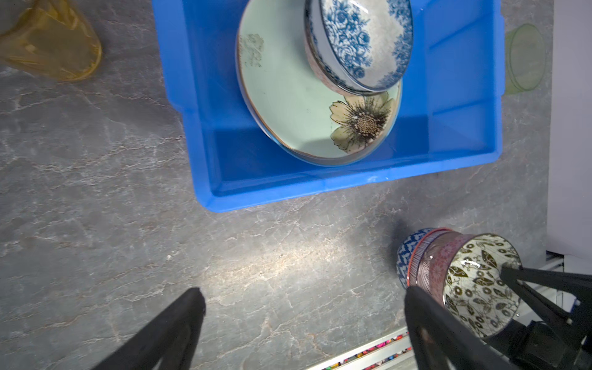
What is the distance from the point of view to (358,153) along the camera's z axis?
0.252m

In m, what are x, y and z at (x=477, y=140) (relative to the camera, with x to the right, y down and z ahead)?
(0.242, -0.053, 0.284)

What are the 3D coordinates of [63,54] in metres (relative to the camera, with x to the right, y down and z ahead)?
(-0.189, -0.095, 0.166)

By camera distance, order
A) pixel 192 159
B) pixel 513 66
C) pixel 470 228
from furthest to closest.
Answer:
1. pixel 470 228
2. pixel 513 66
3. pixel 192 159

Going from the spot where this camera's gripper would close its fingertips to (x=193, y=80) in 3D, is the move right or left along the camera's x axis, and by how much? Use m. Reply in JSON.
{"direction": "left", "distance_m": 0.078}

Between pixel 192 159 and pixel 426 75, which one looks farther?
pixel 426 75

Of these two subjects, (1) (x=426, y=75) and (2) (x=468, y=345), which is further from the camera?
(1) (x=426, y=75)

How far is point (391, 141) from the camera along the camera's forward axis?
1.072ft

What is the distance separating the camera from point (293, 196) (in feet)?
0.605

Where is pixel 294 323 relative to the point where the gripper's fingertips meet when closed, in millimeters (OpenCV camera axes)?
(-7, 141, 207)

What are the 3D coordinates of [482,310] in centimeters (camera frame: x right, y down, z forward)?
(23.9, 15.6, 27.2)

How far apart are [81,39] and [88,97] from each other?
0.187 feet

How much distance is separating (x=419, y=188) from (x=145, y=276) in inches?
16.19

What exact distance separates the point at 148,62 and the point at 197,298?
24.7 cm

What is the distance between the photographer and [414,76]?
0.333m

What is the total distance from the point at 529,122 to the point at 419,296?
0.598m

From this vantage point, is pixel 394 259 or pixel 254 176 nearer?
pixel 254 176

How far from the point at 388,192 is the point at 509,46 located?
0.237 meters

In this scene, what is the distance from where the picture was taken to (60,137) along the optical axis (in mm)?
208

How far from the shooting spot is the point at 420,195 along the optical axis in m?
0.360

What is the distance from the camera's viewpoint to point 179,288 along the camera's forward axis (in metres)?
0.250

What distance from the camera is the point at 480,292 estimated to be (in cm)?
28.4

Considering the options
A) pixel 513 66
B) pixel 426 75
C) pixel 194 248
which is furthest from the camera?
pixel 426 75

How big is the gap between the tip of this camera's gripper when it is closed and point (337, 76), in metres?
0.172

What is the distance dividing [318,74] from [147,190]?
0.220 metres

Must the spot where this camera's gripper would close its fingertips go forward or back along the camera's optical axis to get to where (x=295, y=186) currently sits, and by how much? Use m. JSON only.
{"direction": "forward", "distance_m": 0.090}

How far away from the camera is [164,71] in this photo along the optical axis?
0.487 ft
